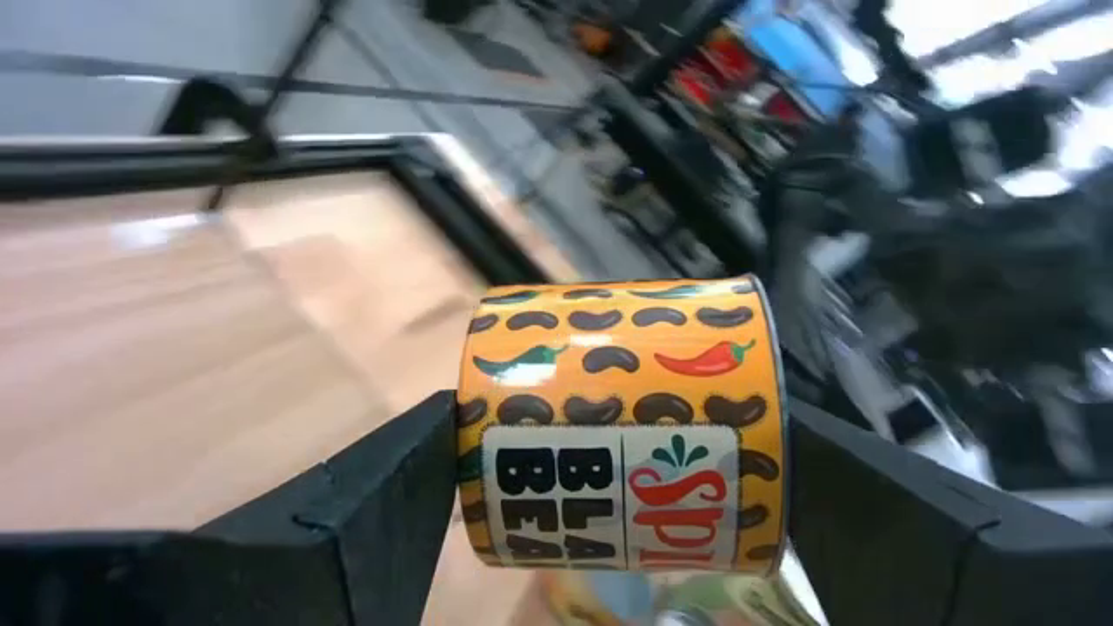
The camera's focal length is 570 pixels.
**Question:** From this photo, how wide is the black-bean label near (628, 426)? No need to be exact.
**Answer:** Roughly 5 centimeters.

